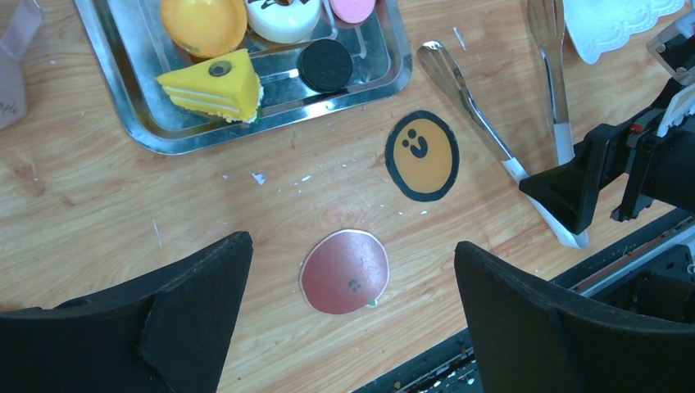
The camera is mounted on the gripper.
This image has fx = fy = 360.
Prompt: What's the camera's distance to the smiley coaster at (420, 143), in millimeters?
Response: 359 millimeters

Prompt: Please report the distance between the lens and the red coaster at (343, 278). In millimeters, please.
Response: 339 millimeters

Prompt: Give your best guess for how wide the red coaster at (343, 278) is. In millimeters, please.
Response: 88 millimeters

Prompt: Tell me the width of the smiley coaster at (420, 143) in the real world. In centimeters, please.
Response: 8.7 centimeters

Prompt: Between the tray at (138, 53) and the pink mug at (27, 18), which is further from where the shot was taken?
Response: The tray

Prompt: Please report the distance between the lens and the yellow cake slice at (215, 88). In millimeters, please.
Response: 256 millimeters

